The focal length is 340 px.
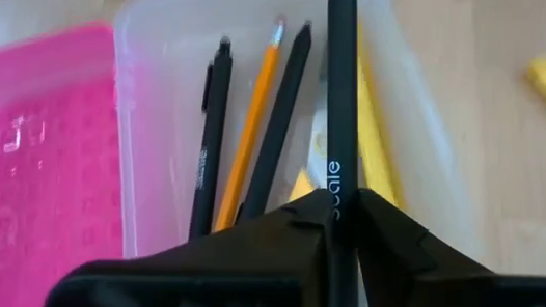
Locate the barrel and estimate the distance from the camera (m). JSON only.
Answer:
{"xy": [334, 177], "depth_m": 0.096}

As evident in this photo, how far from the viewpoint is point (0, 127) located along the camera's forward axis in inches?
8.44

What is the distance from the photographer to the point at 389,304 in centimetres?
6.2

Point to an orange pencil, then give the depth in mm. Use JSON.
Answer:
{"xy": [252, 122], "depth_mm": 167}

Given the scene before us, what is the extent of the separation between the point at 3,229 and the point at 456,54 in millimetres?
263

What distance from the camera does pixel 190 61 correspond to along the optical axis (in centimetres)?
19.5

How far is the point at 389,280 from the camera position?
6.3 cm

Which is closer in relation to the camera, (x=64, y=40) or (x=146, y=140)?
(x=146, y=140)

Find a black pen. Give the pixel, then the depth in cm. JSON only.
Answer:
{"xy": [343, 81], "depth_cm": 10.0}

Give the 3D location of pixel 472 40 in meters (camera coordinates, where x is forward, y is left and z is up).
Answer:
(0.171, -0.108, 0.061)

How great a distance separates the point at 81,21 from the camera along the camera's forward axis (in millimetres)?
233

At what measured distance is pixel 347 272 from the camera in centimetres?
8.8

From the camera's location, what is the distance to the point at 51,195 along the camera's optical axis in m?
0.19

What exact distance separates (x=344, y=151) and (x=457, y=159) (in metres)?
0.09

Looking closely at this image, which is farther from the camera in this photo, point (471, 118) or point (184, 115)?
point (184, 115)

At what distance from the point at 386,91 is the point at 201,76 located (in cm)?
10.1

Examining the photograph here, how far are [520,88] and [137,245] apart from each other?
0.635 feet

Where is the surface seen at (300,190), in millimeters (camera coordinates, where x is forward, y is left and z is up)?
(155, -13, -17)

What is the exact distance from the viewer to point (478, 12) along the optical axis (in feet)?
0.57

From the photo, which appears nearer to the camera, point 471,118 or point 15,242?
point 471,118
